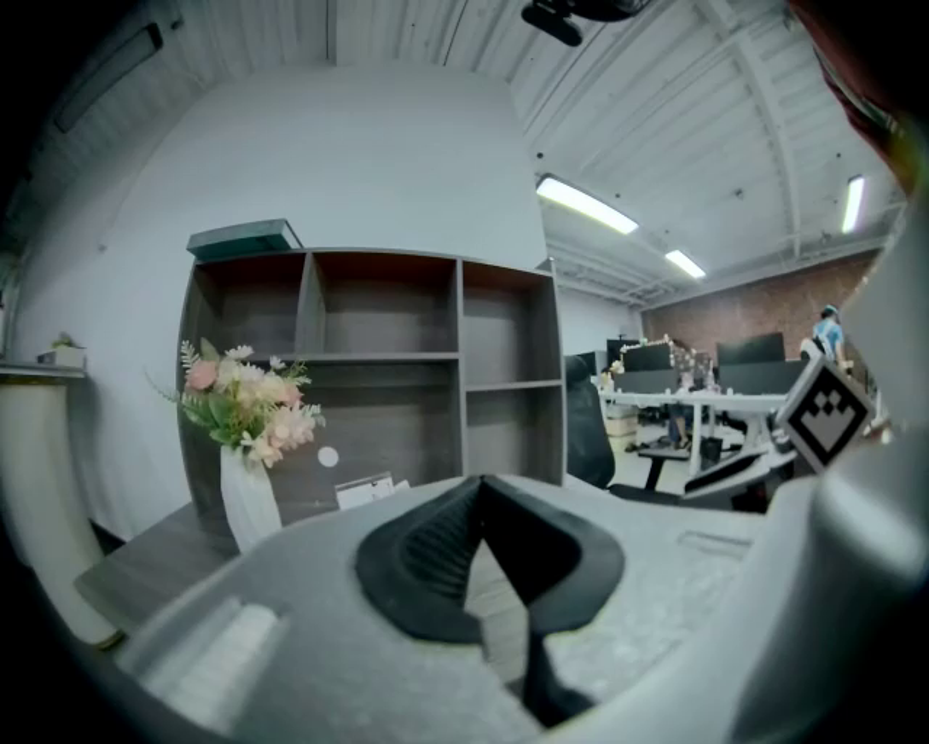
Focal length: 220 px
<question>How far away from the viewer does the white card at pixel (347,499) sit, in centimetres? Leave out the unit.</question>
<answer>26.4</answer>
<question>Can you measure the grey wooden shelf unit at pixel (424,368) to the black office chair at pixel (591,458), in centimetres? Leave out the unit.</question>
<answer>88.5</answer>
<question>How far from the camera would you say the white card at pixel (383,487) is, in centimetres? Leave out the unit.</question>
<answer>30.9</answer>
